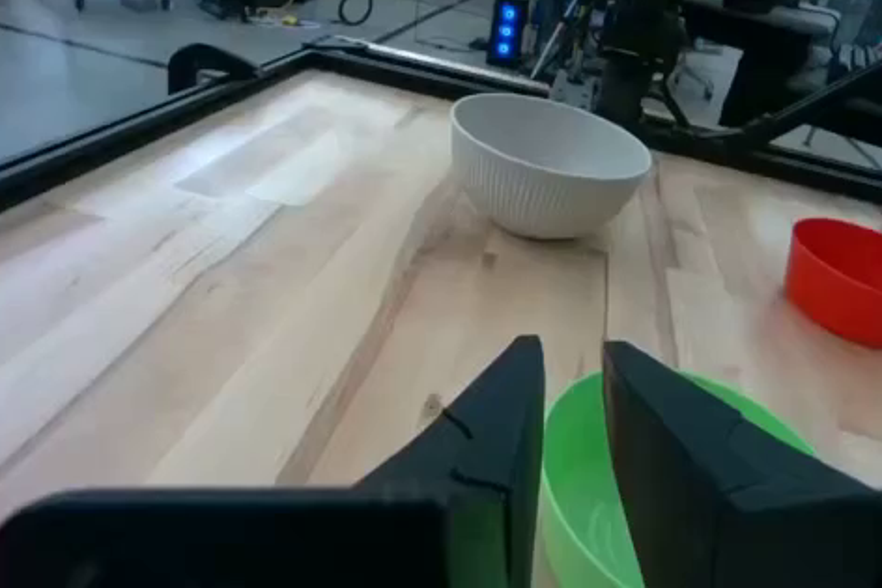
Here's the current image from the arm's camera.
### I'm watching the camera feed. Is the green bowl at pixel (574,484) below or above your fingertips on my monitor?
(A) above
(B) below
(B)

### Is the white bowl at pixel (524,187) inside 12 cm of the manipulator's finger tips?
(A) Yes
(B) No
(B)

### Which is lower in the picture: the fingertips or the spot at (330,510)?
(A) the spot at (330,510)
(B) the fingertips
(A)

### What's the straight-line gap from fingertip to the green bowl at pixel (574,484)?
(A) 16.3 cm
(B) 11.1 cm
(A)

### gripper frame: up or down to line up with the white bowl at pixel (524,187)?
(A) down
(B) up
(A)

